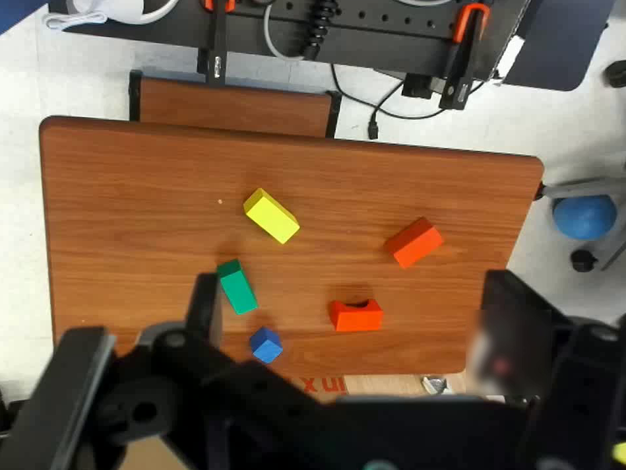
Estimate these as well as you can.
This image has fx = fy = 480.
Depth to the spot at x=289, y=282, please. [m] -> 0.628 meters.
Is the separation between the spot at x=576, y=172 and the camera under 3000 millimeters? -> Yes.
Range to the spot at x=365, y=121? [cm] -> 139.7 centimeters.
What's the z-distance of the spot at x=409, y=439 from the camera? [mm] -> 85 millimeters.
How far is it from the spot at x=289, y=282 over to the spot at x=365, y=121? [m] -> 0.879 meters.
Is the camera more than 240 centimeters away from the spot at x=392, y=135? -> No.
